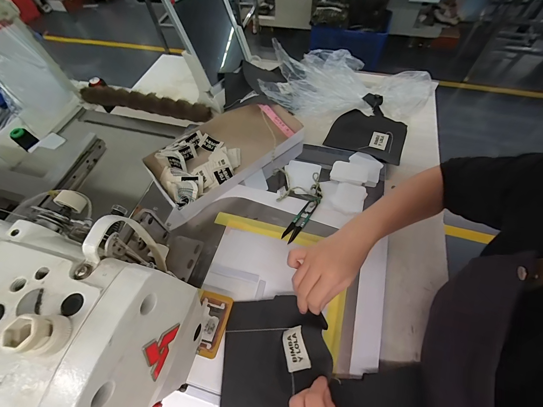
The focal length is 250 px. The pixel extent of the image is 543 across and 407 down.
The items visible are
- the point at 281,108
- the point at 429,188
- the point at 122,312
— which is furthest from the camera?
the point at 281,108

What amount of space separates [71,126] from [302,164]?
0.576 metres

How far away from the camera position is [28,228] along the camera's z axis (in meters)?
0.180

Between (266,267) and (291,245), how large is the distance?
5.7 centimetres

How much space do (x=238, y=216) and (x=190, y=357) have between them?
0.239m

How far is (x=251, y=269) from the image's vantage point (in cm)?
41.5

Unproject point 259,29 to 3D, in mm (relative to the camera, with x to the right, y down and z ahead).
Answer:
(-107, -1592, 2291)

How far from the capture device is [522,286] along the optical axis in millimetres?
219

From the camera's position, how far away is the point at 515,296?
0.719 ft

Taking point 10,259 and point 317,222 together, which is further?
point 317,222

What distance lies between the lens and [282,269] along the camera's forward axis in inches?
16.13

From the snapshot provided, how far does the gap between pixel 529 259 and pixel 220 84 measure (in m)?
0.626

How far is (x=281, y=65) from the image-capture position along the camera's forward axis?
2.050ft

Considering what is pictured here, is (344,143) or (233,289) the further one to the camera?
(344,143)

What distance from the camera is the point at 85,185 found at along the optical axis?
48.6 cm

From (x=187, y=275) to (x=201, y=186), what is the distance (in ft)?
0.581

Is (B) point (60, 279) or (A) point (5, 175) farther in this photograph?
(A) point (5, 175)

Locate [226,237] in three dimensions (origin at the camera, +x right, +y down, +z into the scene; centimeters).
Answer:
(-8.0, 6.1, 44.3)

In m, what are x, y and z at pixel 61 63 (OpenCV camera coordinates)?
(-1.690, -1.129, 2.018)

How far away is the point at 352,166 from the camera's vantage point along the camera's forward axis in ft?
1.683

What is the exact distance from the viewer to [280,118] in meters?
0.568

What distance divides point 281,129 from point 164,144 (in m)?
0.272

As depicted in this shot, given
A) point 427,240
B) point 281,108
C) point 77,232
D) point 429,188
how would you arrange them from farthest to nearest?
point 281,108, point 427,240, point 429,188, point 77,232
